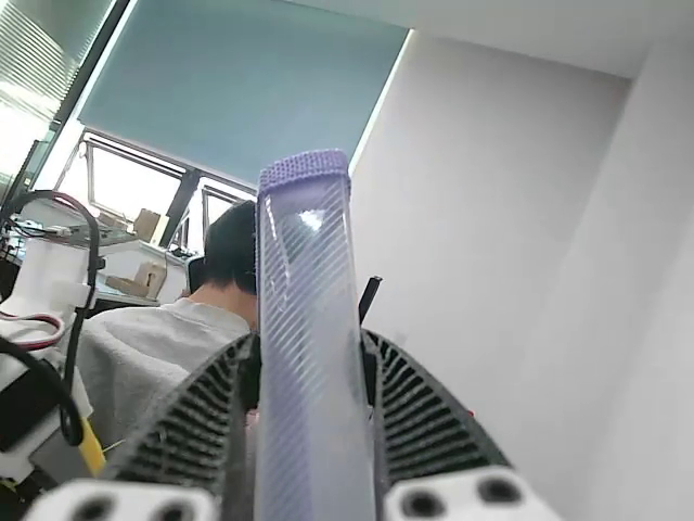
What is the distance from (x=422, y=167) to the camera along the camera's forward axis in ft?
7.007

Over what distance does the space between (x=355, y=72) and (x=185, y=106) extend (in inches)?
35.37

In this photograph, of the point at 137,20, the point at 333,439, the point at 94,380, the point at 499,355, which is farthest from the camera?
the point at 137,20

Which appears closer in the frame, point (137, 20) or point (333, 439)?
point (333, 439)

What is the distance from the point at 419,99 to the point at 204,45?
1188 mm

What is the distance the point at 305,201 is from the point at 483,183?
2.035m

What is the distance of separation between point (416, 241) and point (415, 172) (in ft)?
1.005

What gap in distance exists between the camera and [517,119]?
2059 mm

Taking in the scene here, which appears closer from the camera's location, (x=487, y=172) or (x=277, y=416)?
(x=277, y=416)

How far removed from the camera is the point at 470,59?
2.143m

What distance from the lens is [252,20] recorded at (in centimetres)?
250.5

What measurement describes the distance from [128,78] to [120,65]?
96 mm

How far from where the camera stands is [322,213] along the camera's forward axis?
14.1cm

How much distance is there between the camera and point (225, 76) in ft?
8.215

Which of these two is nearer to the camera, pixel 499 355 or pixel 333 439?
pixel 333 439

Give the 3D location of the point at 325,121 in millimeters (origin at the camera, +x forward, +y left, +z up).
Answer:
(2327, 70, 636)

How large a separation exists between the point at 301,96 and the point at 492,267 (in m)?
1.207

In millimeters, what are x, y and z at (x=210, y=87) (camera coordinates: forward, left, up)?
(2518, 662, 857)

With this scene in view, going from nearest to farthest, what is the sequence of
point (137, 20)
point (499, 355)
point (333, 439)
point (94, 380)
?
point (333, 439) < point (94, 380) < point (499, 355) < point (137, 20)

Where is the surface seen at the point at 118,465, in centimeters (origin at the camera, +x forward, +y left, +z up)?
(8.2, 3.7, -3.5)

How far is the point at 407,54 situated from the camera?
2.223 metres

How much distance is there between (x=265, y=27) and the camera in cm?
247.9

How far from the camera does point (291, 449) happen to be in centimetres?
11.9
